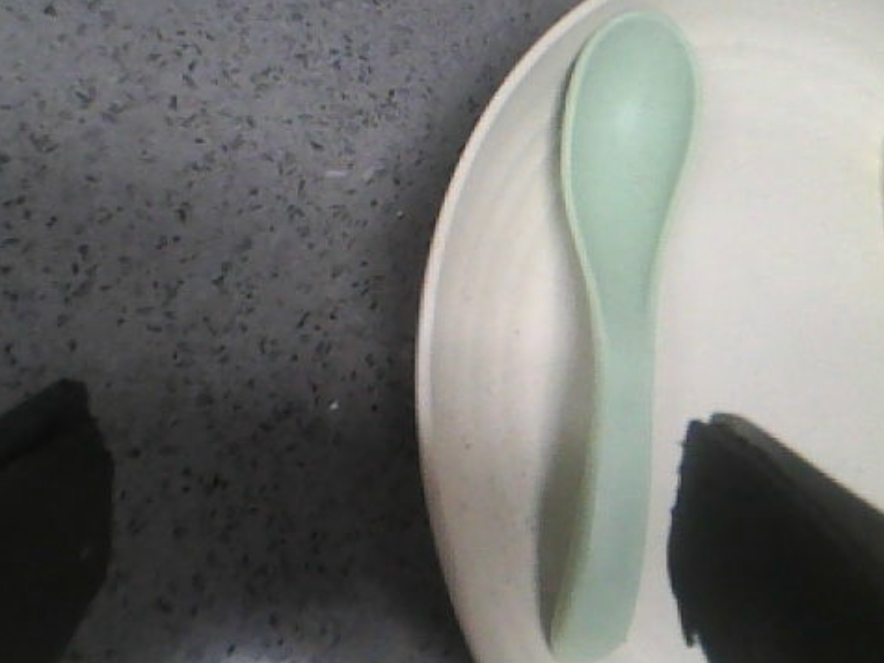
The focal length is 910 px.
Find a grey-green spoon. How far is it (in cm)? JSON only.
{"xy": [631, 84], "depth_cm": 22.4}
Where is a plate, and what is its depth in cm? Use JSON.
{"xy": [793, 326], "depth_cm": 25.6}
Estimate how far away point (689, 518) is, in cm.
10.4
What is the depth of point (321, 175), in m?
0.218
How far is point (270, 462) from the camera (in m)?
0.198
